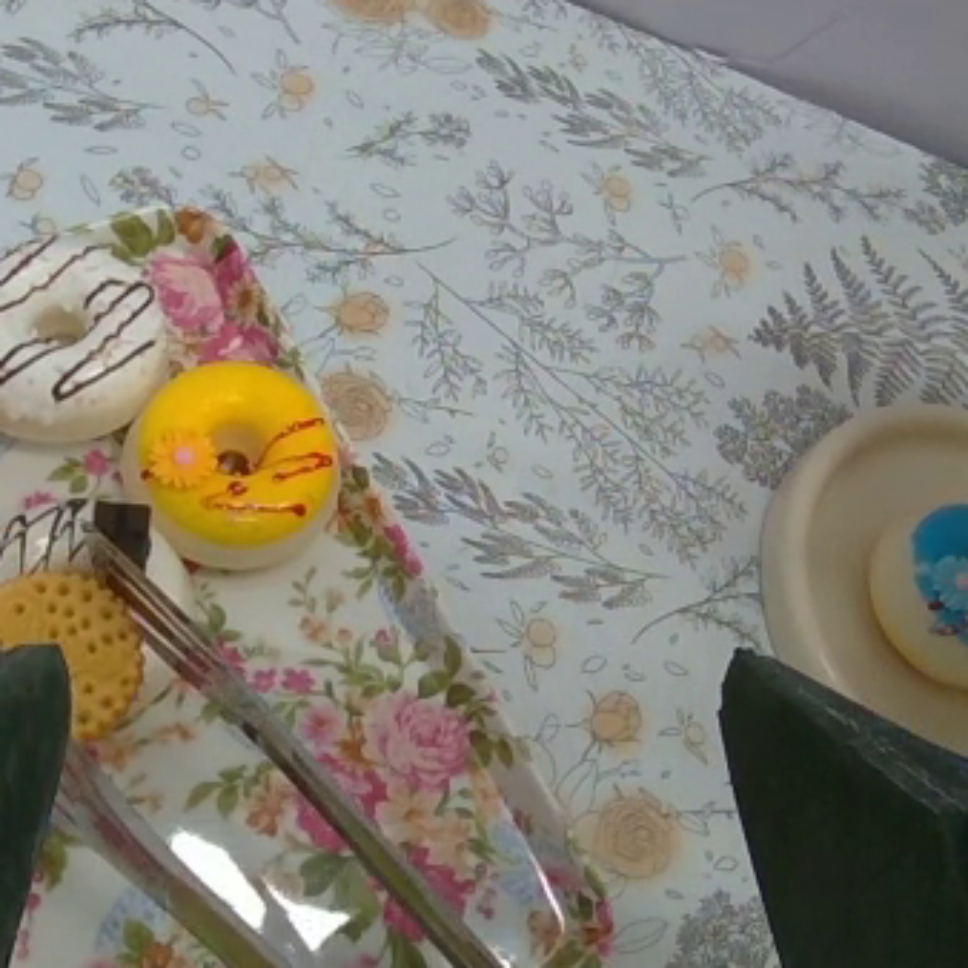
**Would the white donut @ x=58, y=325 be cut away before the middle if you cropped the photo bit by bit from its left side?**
Yes

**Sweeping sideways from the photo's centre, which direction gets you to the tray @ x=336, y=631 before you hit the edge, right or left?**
Left

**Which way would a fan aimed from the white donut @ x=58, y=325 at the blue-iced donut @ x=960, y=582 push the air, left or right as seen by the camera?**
Right

